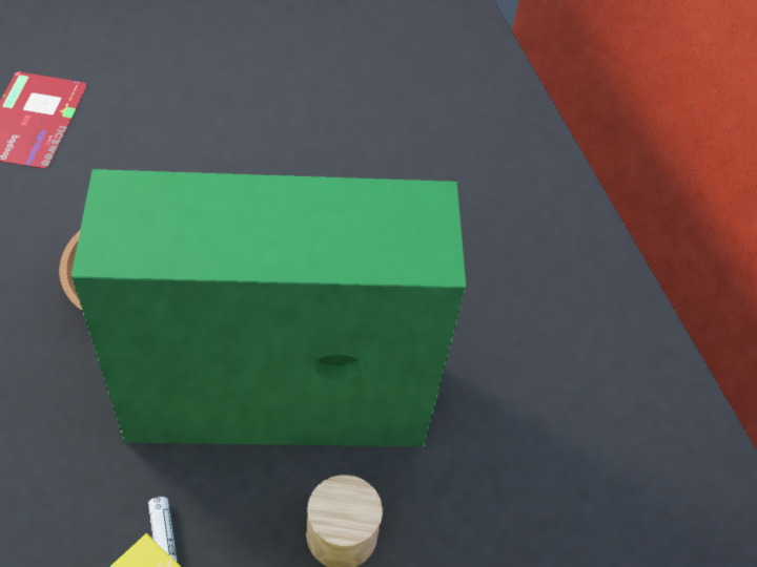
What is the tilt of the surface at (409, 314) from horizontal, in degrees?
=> 90°
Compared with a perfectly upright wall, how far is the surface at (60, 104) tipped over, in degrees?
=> 90°
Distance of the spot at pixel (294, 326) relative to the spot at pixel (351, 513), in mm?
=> 112mm
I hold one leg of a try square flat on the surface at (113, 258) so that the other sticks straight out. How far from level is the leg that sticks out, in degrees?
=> 90°
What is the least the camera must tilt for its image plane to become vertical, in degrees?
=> 55°
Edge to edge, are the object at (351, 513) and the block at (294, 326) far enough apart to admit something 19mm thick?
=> yes
